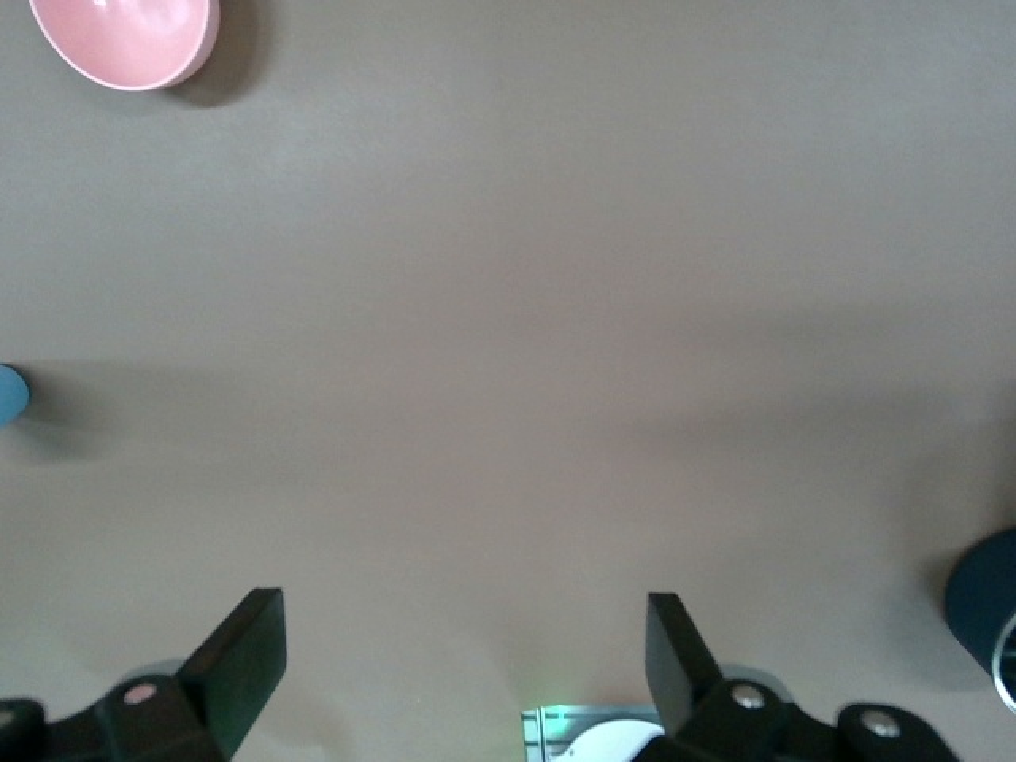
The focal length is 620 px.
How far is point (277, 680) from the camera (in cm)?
14.3
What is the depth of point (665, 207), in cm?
52.0
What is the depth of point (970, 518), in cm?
59.0
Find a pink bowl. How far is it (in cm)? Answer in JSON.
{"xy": [126, 37], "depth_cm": 49.5}
